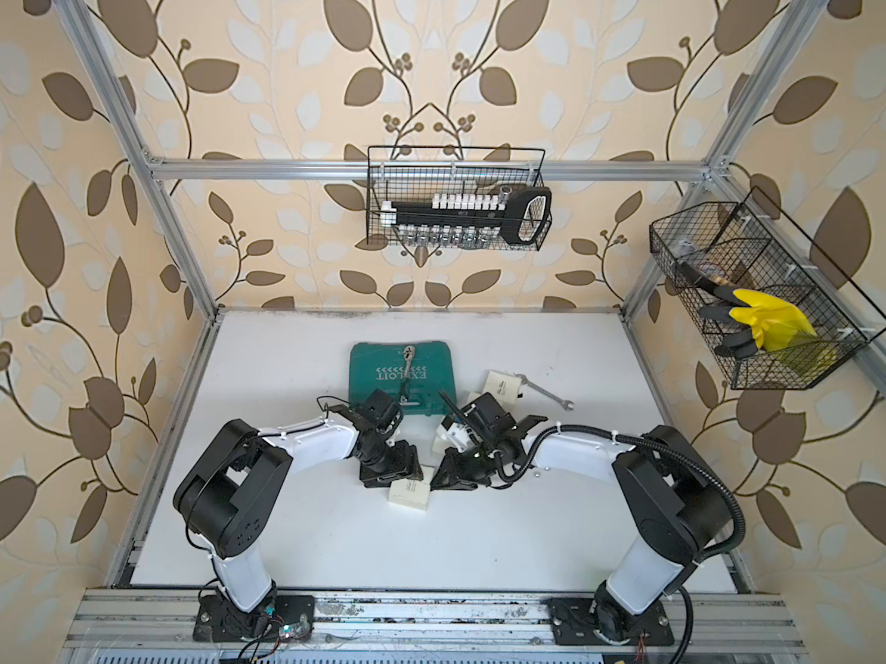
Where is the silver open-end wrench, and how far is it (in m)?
(567, 404), 1.032 m
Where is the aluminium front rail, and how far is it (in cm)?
(101, 622), 75.9 cm
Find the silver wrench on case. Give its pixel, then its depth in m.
(408, 353), 1.048 m
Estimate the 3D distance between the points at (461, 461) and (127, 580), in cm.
64.7
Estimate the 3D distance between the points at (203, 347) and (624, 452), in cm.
106.7
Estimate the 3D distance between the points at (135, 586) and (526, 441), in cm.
74.9
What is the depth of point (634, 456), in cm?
49.9
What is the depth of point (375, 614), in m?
0.760
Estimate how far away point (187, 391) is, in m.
1.119
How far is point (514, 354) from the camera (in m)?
1.123
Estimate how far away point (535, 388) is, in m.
1.061
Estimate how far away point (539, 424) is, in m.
0.685
